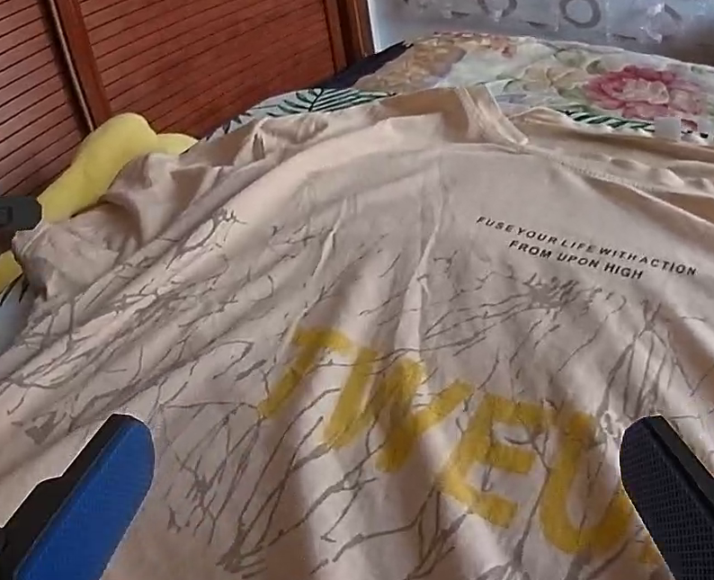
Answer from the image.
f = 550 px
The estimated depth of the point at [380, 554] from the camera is 15.7 cm.
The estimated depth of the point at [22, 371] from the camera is 23.8 cm.
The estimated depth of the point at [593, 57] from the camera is 119.4 cm.
